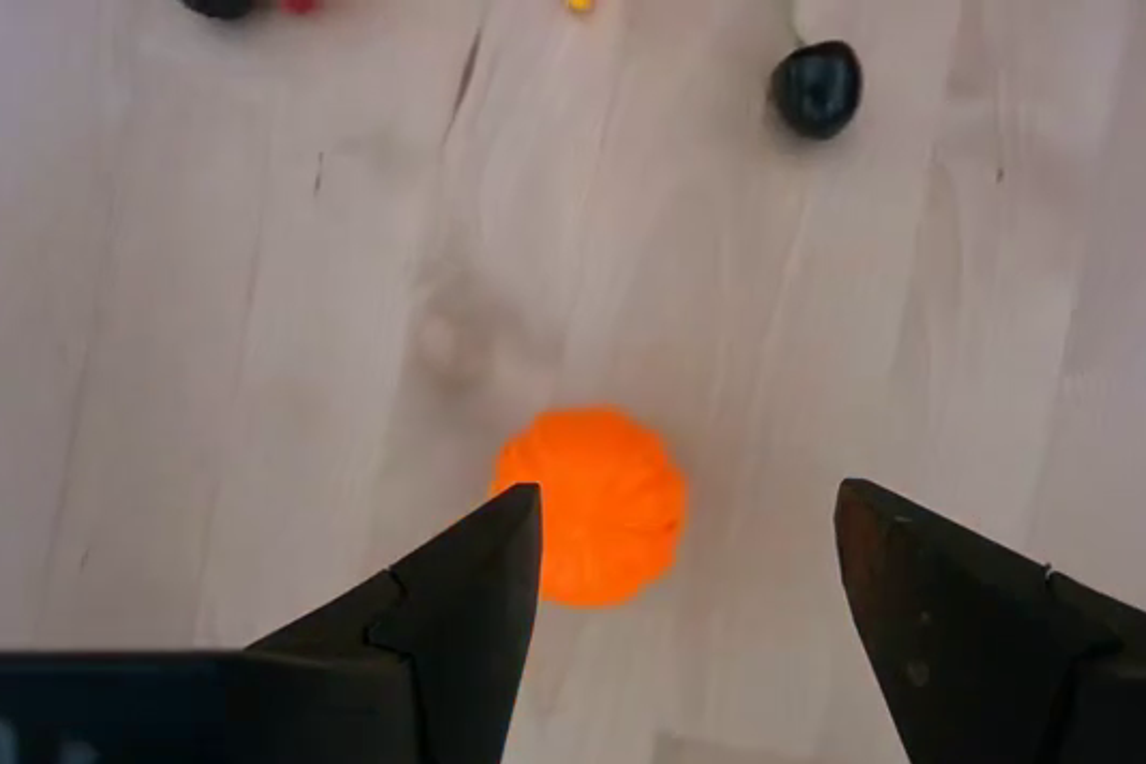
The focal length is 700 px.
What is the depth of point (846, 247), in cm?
20.4
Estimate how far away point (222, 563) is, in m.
0.206
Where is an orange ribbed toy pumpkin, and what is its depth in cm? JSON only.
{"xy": [595, 460], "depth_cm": 17.4}
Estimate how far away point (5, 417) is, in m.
0.205
